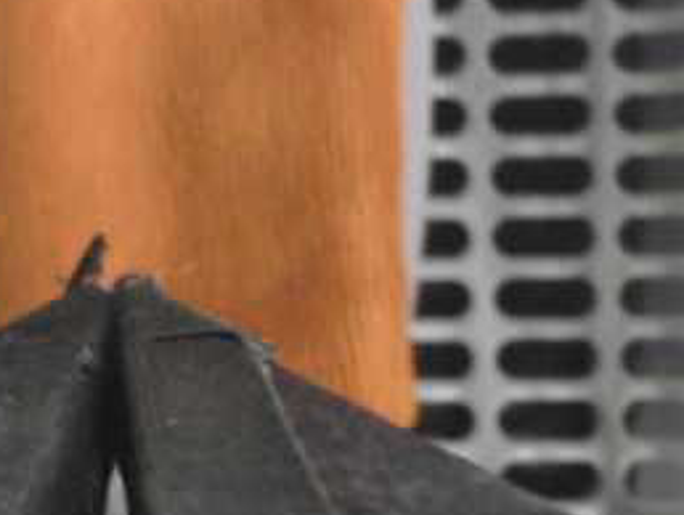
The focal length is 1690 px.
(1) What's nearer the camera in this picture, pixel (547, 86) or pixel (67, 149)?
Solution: Pixel (67, 149), I think.
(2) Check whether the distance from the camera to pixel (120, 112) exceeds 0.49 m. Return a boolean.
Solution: False
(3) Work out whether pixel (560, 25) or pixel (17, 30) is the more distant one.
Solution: pixel (560, 25)
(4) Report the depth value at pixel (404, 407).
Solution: It's 0.28 m away.
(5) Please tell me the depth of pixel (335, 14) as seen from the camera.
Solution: Looks like 0.29 m.
